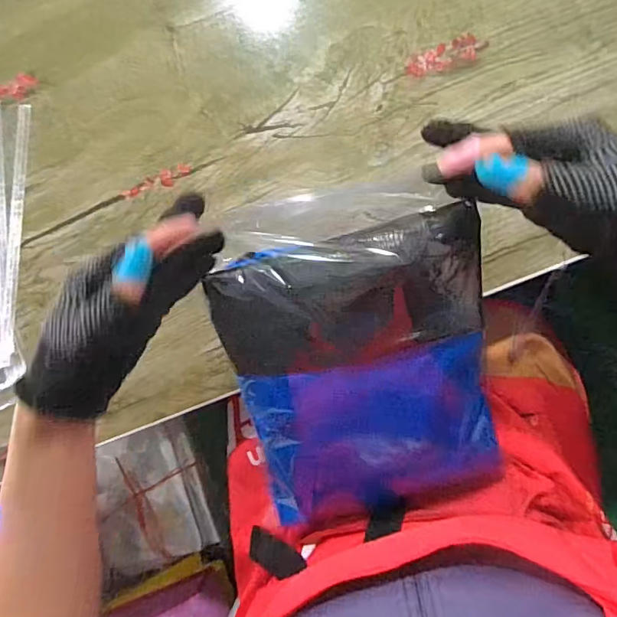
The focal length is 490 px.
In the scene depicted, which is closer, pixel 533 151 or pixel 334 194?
pixel 533 151

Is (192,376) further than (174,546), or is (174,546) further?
(174,546)

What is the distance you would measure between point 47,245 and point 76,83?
164 mm

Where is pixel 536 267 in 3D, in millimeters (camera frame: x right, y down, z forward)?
(201, -36, 431)

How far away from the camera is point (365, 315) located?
1.202 feet

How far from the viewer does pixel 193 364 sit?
18.51 inches

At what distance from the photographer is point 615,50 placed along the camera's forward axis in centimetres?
42.8

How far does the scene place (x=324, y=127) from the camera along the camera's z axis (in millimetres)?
459

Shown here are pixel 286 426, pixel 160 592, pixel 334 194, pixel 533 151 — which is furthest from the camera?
pixel 160 592

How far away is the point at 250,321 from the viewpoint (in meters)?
0.362

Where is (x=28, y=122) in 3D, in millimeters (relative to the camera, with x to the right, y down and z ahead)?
(-282, -187, 493)

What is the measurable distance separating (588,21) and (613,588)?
44.4 cm

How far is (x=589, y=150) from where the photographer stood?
0.274 metres

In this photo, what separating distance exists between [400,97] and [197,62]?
0.202 m

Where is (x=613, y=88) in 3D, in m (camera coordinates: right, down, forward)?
(0.267, -0.193, 0.428)

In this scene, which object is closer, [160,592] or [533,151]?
[533,151]

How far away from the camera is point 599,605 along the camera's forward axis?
9.27 inches

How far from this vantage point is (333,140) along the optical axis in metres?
0.458

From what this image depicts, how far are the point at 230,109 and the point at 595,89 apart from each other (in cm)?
33.1

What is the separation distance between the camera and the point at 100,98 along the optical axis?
1.589 ft

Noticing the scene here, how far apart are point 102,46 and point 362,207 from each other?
0.311 m

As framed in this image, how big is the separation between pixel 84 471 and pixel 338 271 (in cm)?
22.5

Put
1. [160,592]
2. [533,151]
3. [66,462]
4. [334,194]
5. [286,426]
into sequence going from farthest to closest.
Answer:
1. [160,592]
2. [334,194]
3. [286,426]
4. [66,462]
5. [533,151]
